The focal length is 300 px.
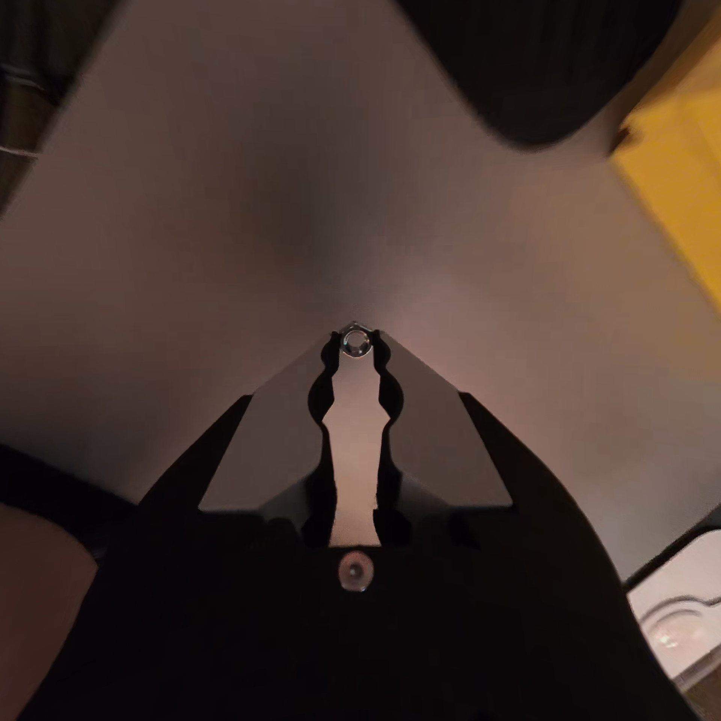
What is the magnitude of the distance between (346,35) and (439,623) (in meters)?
0.245

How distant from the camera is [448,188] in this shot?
190 mm

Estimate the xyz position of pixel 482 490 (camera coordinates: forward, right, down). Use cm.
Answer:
(6.7, 2.7, 2.9)

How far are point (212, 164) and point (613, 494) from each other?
0.407 meters

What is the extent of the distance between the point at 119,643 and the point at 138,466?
0.221 m

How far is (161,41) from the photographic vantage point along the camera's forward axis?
0.156m

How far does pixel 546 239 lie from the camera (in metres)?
0.205

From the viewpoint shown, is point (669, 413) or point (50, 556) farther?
point (669, 413)

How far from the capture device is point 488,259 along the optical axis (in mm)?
206

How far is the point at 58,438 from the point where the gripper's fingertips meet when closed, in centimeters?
22.5

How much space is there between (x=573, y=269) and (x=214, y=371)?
0.857ft

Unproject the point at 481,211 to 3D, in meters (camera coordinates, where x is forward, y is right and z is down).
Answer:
(0.196, 0.079, -0.097)

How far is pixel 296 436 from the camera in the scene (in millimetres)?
80

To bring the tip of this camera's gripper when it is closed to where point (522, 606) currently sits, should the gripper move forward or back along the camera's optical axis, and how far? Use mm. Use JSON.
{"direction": "back", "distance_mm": 107}

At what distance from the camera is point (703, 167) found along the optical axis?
153 mm

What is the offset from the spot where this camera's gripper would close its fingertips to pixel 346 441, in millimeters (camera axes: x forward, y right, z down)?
(81, -9, 76)

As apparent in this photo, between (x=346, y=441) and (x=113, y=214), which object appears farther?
(x=346, y=441)

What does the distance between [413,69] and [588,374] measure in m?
0.240

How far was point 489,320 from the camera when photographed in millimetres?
218

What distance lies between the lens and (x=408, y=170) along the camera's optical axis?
0.185 metres

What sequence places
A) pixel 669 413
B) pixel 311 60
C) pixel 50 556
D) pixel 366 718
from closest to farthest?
pixel 366 718, pixel 311 60, pixel 50 556, pixel 669 413

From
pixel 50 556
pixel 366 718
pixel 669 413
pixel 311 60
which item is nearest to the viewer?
pixel 366 718

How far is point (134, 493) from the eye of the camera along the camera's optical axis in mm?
227

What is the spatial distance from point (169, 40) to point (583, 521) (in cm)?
26.2

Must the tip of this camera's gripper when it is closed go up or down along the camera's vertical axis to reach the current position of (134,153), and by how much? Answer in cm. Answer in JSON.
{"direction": "up", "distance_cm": 10.2}

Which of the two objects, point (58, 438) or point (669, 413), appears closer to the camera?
point (58, 438)

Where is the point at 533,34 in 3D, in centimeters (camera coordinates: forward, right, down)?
(15.7, 9.0, -16.9)
